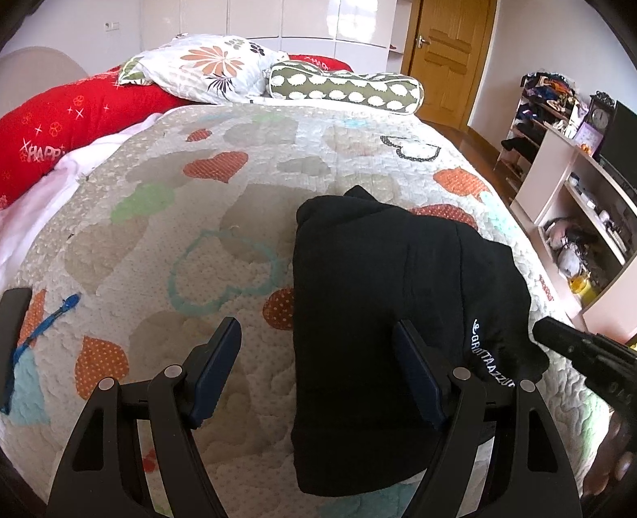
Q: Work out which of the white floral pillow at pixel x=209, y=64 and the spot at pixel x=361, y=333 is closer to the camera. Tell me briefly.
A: The spot at pixel x=361, y=333, I think.
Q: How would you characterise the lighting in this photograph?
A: The scene is brightly and fairly evenly lit, with a glossy reflection on the pale panels in the background.
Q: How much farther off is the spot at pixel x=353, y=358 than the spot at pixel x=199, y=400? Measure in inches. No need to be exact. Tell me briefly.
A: Just about 2 inches.
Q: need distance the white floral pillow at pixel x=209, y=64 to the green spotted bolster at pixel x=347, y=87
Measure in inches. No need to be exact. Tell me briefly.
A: The distance is about 15 inches.
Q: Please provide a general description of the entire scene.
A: The photograph shows a bedroom with a bed covered by a pale patterned quilt, on which a dark garment has been laid. Pillows and red fabric are gathered toward the far side of the bed, while a wooden door and cluttered shelving stand beyond it. Black gripper jaws extend into the foreground.
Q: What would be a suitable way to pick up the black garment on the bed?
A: Pinch a folded edge and lift gently.
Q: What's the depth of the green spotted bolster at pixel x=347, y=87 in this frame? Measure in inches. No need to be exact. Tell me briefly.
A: Depth: 21 inches.
